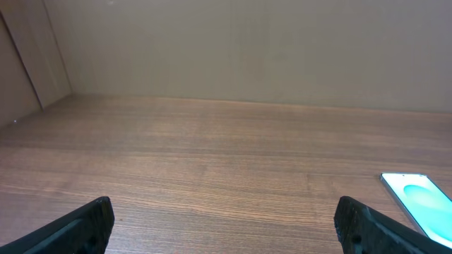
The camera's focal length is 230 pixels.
- How far the fingers are from the phone, in centimeters?
- 35.5 centimetres
